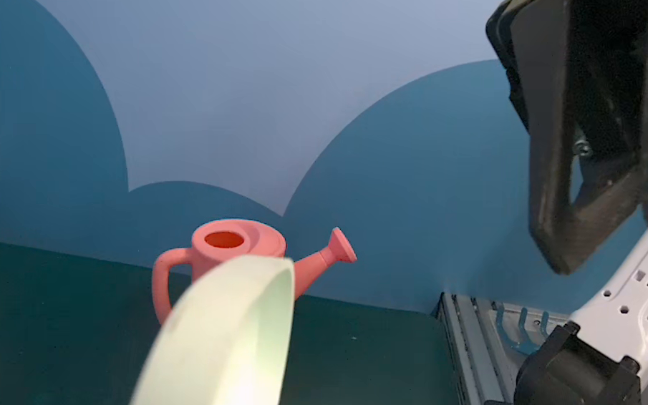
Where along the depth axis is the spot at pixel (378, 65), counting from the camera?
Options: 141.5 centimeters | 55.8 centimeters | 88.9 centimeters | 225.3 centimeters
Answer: 55.8 centimeters
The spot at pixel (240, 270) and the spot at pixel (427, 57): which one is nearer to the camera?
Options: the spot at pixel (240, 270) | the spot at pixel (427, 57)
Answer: the spot at pixel (240, 270)
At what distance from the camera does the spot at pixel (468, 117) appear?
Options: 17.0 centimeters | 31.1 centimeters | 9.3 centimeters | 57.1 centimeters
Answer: 57.1 centimeters
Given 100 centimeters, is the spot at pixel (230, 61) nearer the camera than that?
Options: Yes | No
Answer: Yes
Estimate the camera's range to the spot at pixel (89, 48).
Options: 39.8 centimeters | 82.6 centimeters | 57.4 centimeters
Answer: 57.4 centimeters
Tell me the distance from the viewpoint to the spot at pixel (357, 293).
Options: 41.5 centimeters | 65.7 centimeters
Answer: 65.7 centimeters
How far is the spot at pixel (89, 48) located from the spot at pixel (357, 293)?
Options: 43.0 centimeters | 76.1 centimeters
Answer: 43.0 centimeters
